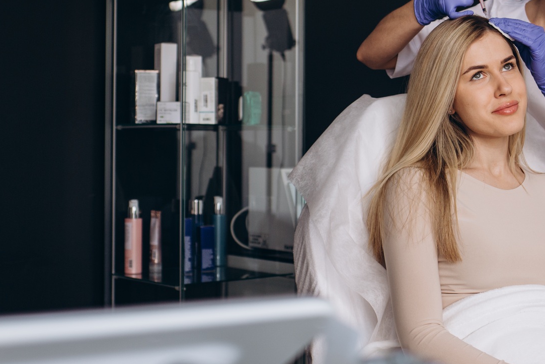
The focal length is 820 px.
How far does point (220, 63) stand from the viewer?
2.54 m

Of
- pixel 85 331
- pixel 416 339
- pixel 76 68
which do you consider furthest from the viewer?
pixel 76 68

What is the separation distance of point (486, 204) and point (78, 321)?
1.32 m

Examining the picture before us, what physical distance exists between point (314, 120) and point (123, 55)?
33.9 inches

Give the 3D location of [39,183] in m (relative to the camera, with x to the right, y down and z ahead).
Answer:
(-0.70, 0.00, 2.49)

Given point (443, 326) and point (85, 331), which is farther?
point (443, 326)

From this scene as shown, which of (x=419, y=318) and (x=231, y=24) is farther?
(x=231, y=24)

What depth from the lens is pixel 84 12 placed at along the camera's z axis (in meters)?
2.56

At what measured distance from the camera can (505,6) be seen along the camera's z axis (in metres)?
2.24

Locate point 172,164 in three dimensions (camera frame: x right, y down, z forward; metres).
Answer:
(-0.30, -0.05, 2.48)

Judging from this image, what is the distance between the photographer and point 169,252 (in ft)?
8.20

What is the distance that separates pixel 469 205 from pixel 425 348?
0.33m

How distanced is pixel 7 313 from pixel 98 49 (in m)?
0.84

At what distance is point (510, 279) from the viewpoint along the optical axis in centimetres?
167

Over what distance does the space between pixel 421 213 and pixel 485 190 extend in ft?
0.64

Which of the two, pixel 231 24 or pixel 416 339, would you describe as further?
pixel 231 24

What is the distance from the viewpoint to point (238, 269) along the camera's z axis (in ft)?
8.55

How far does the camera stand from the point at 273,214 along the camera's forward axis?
2.69 metres

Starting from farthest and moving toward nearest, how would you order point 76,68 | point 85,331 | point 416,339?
1. point 76,68
2. point 416,339
3. point 85,331

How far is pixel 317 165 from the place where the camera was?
6.14 ft

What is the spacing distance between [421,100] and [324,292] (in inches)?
18.2

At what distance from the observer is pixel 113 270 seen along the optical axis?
2594 millimetres

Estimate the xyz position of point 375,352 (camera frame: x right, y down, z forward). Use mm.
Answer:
(208, 341, 1675)
